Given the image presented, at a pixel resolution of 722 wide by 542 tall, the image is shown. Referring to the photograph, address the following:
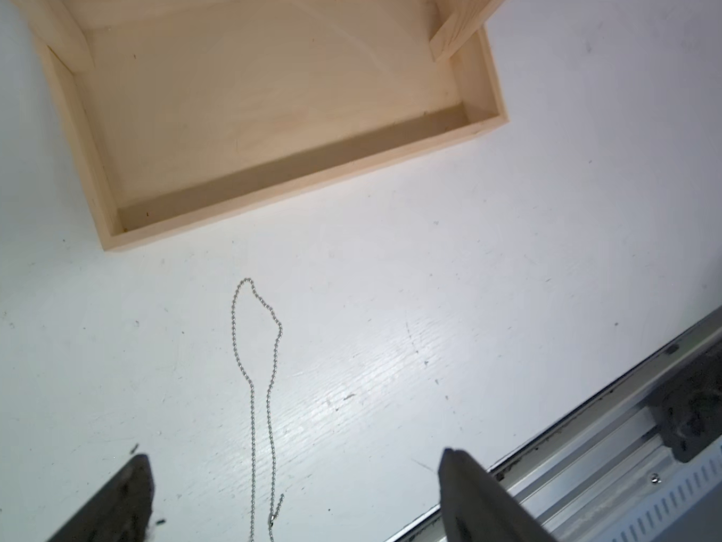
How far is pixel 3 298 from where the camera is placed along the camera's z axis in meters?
0.205

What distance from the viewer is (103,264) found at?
0.226 m

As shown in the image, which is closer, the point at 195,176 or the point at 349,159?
the point at 195,176

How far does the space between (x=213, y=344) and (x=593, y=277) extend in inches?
13.64

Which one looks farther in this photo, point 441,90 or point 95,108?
point 441,90

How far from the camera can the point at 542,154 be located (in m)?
0.351

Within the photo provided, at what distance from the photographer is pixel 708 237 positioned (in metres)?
0.422

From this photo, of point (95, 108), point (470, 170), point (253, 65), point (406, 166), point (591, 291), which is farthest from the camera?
point (591, 291)

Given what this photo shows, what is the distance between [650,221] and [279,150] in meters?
0.362

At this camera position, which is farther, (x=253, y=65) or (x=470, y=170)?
(x=470, y=170)

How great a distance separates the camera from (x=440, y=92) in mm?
312

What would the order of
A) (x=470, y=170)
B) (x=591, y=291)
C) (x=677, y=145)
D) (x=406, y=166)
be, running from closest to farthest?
1. (x=406, y=166)
2. (x=470, y=170)
3. (x=591, y=291)
4. (x=677, y=145)

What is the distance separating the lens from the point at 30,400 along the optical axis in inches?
8.33

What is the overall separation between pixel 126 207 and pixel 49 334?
9.8 centimetres

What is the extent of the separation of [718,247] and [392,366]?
36.5 centimetres

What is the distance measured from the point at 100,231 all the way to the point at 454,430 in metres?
0.308

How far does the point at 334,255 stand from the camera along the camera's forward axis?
0.285m

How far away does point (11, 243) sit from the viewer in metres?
0.206

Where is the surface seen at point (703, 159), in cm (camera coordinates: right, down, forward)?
(33.3, -10.4, 41.7)

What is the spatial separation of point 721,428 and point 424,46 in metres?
0.440

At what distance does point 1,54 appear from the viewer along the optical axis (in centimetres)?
20.1

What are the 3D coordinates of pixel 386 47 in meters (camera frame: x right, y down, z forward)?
(0.018, -0.169, 0.295)

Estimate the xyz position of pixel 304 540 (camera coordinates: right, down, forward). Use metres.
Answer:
(-0.047, 0.199, 0.282)
